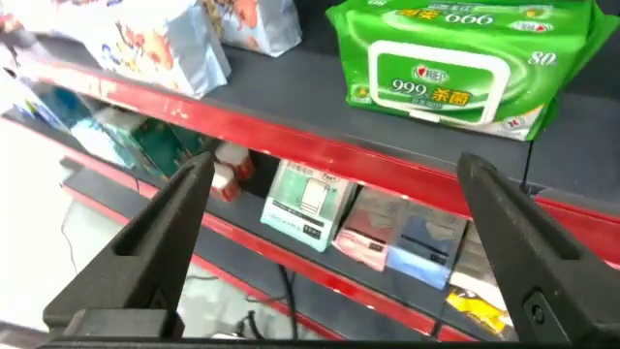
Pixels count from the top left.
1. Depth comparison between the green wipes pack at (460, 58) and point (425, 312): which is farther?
Point (425, 312)
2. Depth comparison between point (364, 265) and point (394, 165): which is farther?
Point (364, 265)
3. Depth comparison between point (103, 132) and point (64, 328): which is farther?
Point (103, 132)
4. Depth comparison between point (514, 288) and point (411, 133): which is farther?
Point (411, 133)
